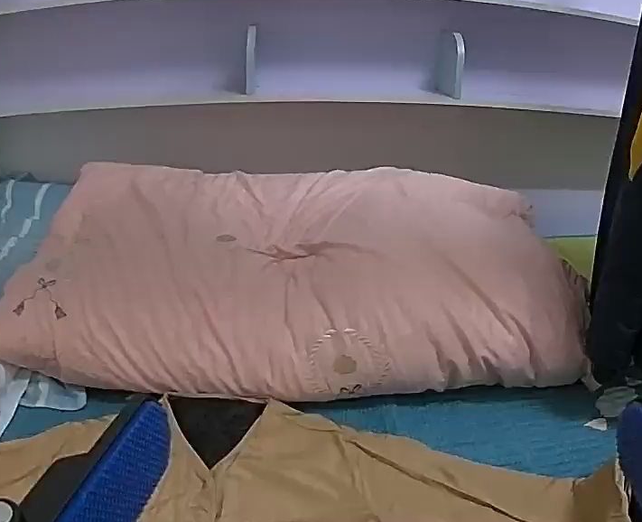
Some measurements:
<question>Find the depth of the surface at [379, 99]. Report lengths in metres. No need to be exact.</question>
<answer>1.17 metres</answer>
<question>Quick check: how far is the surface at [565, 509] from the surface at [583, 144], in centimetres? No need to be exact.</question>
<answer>100 centimetres</answer>
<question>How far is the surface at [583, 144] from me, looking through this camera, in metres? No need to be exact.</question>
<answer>1.31 metres</answer>
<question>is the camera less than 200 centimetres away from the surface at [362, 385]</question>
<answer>Yep</answer>
